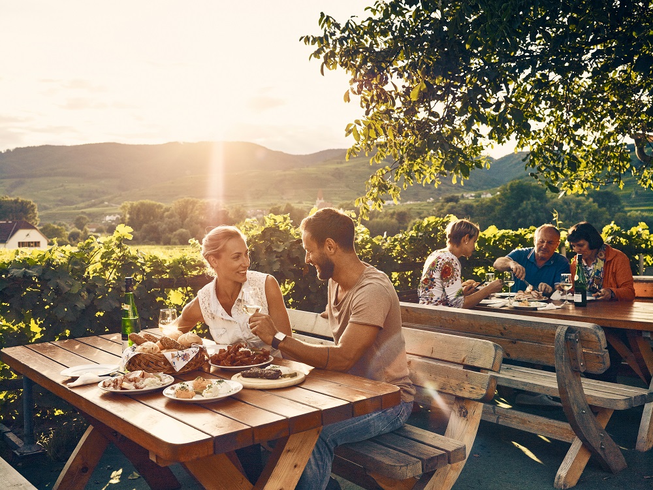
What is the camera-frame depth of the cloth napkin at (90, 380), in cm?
250.4
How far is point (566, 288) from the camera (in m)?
5.297
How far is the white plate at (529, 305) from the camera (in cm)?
494.1
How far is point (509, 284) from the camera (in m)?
5.867
